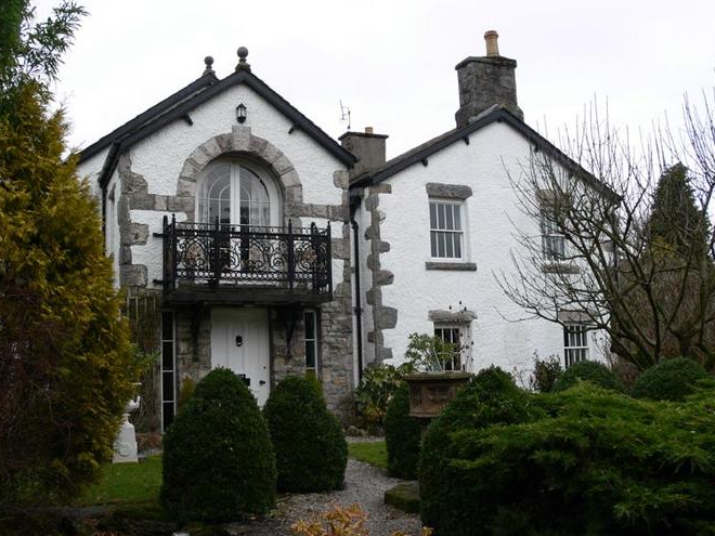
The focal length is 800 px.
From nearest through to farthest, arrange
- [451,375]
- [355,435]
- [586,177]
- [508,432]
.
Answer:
[508,432] → [451,375] → [586,177] → [355,435]

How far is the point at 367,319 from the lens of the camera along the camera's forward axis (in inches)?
648

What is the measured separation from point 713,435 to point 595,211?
7689mm

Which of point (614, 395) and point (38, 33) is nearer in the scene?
point (614, 395)

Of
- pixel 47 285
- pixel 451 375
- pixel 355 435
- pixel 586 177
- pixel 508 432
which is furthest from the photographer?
pixel 355 435

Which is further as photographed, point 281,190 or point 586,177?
point 281,190

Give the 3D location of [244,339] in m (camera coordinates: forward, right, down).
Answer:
(15.07, -2.12, 1.34)

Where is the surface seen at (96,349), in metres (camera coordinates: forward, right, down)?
(7.70, -2.50, 0.78)

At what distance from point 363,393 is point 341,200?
381 centimetres

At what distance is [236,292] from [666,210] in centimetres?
715

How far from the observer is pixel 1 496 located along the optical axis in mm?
6438

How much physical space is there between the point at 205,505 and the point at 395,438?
322cm

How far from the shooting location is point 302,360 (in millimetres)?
15155

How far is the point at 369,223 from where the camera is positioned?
16.5 m

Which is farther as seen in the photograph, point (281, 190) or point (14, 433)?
point (281, 190)

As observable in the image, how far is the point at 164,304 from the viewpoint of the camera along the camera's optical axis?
14.3 meters

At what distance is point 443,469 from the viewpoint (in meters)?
6.21

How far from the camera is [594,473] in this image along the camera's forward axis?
4693mm

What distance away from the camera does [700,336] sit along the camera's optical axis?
10.6m

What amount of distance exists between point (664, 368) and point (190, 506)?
494 cm

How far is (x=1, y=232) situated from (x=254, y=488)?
3323 millimetres

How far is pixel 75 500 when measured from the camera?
7.76 m

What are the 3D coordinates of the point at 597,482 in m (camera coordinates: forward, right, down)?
(4.70, 1.40, 1.25)
